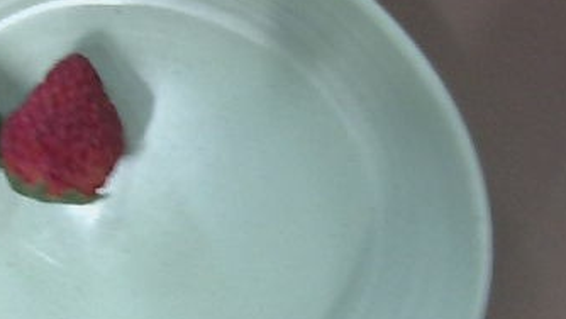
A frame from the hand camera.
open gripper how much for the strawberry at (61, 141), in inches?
Approx. 1.3 in.
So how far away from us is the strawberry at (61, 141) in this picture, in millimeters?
Approx. 194 mm.
